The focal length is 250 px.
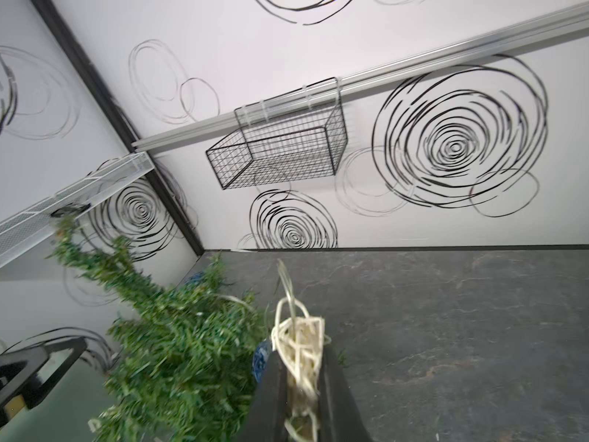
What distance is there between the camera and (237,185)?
0.798m

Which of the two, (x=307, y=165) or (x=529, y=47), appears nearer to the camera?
(x=529, y=47)

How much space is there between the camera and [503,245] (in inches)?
23.38

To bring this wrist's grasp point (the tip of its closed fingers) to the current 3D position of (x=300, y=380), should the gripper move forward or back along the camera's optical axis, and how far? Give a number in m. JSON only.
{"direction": "back", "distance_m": 0.020}

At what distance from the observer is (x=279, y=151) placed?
661 millimetres

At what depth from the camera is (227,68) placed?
23.42 inches

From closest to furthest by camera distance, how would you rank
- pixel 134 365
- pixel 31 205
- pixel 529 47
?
pixel 134 365, pixel 529 47, pixel 31 205

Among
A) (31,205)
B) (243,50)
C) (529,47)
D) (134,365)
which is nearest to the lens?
(134,365)

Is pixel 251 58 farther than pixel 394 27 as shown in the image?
Yes

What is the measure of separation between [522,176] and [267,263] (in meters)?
0.680

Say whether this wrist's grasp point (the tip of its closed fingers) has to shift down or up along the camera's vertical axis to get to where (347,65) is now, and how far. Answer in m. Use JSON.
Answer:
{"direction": "up", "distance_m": 0.349}

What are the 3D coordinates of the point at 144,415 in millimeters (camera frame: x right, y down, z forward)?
(-126, 153, 212)

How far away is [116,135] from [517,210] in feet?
3.633

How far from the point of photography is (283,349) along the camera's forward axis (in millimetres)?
87

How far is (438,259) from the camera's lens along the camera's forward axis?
1.998 feet

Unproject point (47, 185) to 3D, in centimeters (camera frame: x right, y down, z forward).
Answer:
(-61.6, -8.3, 63.2)

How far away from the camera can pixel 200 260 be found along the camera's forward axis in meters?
0.944

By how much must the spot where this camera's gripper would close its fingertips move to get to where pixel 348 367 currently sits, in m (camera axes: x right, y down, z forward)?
(0.103, 0.217, 0.384)

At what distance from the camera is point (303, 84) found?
21.89 inches

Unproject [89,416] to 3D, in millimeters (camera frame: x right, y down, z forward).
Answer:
(-410, 365, 506)

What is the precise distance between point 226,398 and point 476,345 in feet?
1.467

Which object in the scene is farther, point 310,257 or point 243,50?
point 310,257

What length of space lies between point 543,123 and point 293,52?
1.646 feet

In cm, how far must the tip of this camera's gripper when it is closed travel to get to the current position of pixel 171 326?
17.6

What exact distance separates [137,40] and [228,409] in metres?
0.781

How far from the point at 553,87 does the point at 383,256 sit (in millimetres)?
451

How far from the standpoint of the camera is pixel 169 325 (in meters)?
0.226
